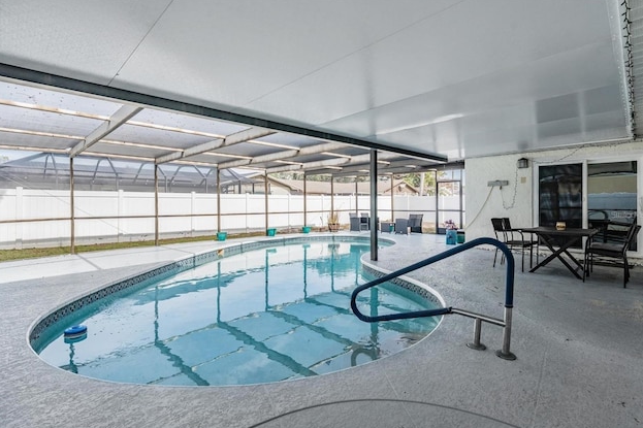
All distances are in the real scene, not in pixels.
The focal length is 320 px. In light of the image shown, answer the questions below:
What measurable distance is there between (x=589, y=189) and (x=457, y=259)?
10.1 feet

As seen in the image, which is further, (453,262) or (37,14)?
(453,262)

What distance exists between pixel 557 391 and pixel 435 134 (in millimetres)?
4554

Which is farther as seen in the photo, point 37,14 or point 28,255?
point 28,255

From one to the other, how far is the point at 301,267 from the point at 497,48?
6382mm

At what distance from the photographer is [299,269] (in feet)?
25.7

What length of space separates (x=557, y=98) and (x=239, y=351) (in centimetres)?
471

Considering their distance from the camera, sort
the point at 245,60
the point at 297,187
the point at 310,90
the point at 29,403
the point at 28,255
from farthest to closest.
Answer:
the point at 297,187 > the point at 28,255 > the point at 310,90 > the point at 245,60 > the point at 29,403

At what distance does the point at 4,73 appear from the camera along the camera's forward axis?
265 centimetres

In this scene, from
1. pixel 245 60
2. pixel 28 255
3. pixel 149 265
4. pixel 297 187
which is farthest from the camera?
pixel 297 187

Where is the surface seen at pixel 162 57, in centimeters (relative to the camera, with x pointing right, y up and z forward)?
(-129, 128, 260)

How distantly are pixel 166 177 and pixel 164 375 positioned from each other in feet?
37.8

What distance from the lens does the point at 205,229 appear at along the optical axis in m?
13.0

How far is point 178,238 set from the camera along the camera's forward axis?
1208 centimetres

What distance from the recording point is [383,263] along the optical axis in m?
6.72

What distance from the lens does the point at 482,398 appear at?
2.01m

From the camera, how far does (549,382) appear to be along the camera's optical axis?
219cm

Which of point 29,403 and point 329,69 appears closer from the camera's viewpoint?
point 29,403

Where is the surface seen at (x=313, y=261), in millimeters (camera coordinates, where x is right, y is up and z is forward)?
(-231, -1308, 8833)

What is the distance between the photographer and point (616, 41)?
2451 mm

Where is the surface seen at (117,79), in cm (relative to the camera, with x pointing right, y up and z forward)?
(-194, 127, 303)

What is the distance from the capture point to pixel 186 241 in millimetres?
11154

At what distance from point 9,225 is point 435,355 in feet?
38.2
